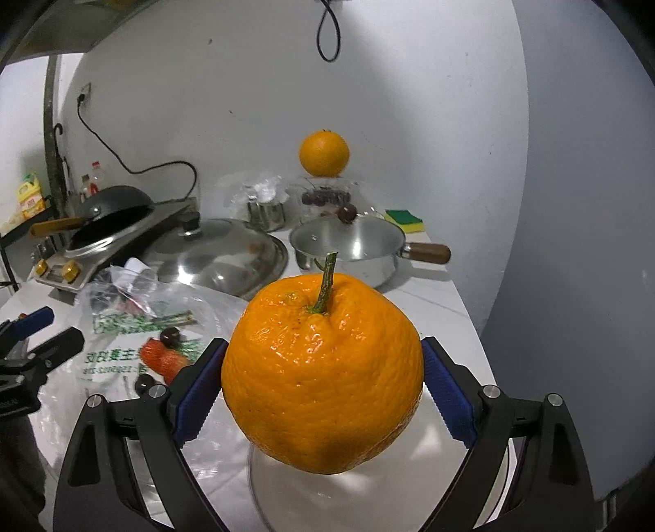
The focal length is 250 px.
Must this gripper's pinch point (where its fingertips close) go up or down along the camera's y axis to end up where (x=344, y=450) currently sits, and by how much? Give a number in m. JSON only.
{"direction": "down", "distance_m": 0.027}

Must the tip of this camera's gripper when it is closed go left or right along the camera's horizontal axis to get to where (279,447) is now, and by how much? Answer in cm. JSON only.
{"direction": "left", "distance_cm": 1.7}

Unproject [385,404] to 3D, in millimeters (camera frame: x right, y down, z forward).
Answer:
(21, 46, 74)

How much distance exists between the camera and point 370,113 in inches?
19.29

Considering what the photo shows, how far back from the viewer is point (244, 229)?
42.0cm

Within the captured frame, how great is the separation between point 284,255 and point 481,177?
511 millimetres

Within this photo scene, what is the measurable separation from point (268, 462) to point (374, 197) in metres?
0.572

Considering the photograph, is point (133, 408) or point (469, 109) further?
point (469, 109)

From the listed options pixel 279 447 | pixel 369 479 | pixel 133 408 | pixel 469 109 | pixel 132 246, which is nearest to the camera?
pixel 133 408

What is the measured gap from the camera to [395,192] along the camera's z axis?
0.575m

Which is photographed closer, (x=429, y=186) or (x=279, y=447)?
(x=279, y=447)

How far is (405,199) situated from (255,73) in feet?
1.611

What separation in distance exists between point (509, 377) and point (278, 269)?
1.565 ft

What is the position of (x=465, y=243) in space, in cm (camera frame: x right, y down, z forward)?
(38.3, -6.6, 60.4)

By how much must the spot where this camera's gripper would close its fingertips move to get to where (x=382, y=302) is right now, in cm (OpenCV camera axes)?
(2.2, -2.3, -3.3)

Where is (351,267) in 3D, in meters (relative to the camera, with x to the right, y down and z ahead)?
(0.033, 0.000, 0.304)

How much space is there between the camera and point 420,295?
0.332 metres

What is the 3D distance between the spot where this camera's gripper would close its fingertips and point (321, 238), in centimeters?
25.3

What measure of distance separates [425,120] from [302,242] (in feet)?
1.376

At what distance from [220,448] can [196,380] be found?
0.127m

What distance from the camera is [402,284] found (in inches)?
14.05

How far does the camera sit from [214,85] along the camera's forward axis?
0.484 m

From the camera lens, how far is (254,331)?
83mm

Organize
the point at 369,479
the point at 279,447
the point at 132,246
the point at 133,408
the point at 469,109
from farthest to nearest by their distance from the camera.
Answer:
the point at 469,109 → the point at 132,246 → the point at 369,479 → the point at 279,447 → the point at 133,408

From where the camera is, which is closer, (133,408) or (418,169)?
(133,408)

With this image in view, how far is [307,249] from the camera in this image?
34.8 cm

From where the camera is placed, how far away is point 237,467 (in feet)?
0.466
